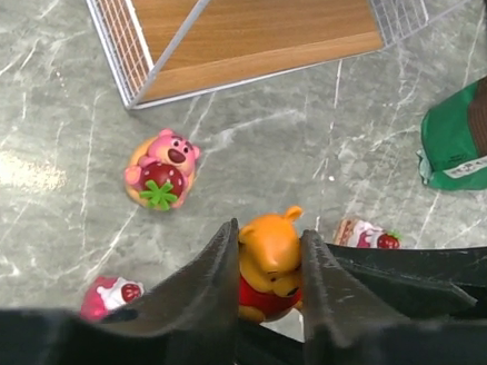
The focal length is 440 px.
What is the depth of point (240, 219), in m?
0.395
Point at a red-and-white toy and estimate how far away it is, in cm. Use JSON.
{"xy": [367, 236], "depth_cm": 41.2}
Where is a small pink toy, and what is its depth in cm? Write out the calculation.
Location: (108, 296)
Edge pixels: (80, 309), (131, 280)
Apparent size = √((131 - 80)² + (309 - 280)²) = 59 px
Actual size ≈ 3.9 cm
Depth = focal length · actual size / apparent size = 440 · 3.9 / 59 = 29.1 cm
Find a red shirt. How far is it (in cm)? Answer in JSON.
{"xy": [256, 297], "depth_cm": 15.0}
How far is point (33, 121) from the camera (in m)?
0.318
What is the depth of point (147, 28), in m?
0.358
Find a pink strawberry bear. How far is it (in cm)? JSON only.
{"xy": [161, 170], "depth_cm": 31.2}
